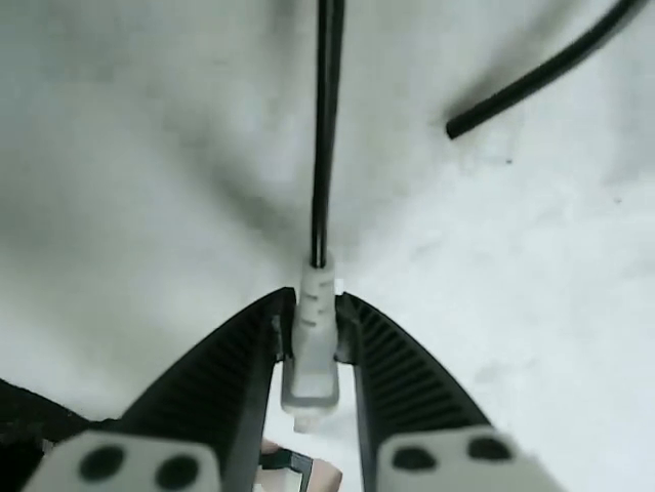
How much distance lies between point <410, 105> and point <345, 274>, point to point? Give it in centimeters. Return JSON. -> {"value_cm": 5.3}
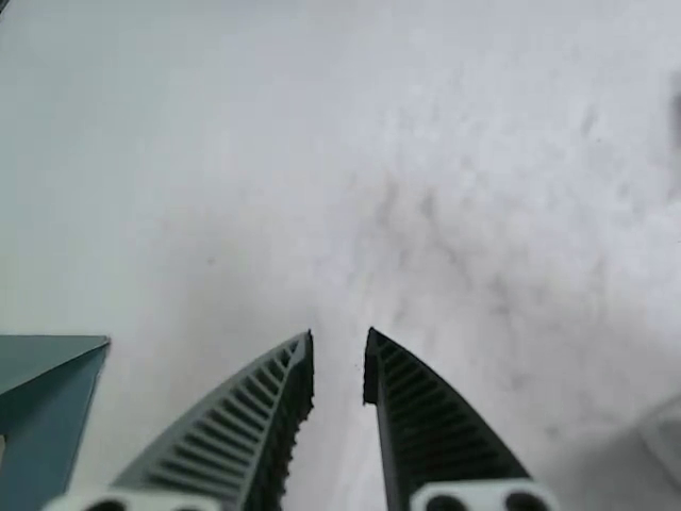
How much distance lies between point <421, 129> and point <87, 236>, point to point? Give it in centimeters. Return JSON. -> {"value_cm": 16.2}
